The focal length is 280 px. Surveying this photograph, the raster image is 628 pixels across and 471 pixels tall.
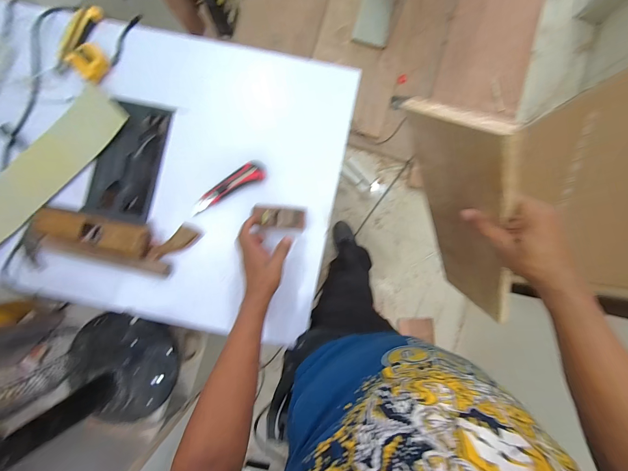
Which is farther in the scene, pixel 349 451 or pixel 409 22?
pixel 409 22

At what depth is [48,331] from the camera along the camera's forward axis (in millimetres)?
784

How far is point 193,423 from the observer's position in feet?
1.16

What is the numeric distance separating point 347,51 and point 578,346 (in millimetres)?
1498

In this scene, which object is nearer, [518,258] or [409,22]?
[518,258]

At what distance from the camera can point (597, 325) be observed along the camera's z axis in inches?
11.77

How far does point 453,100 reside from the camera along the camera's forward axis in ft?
4.60

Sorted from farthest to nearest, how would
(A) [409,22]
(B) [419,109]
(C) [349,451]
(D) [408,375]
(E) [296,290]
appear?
(A) [409,22]
(E) [296,290]
(B) [419,109]
(D) [408,375]
(C) [349,451]

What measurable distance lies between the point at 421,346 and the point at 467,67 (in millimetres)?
1578

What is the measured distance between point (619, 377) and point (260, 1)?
1.94 metres

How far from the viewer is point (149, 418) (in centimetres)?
73.5

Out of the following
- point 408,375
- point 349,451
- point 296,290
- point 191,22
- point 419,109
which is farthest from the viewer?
point 191,22

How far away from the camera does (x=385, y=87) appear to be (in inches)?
56.25

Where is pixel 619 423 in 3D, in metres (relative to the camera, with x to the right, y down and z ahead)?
(0.309, 0.191, 0.279)

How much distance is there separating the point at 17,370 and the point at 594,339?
122.6 centimetres

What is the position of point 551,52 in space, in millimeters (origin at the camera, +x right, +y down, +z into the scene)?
(1210, -934, 1404)

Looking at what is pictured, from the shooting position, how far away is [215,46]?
0.57 metres

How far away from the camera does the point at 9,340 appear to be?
0.72 m

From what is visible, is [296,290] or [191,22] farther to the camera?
[191,22]

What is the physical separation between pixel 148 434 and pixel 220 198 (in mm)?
665

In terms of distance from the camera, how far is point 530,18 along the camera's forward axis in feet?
4.68

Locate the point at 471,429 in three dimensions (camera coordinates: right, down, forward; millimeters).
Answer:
(131, 161, 228)

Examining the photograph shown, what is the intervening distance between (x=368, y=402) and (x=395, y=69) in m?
1.60
